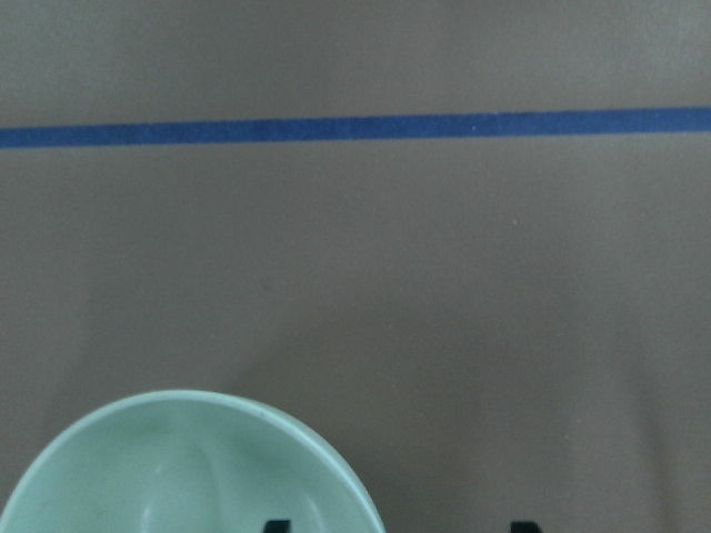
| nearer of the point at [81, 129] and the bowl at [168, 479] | bowl at [168, 479] |
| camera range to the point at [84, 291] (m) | 0.23 |
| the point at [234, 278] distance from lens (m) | 0.22 |
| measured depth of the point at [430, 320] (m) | 0.20 |
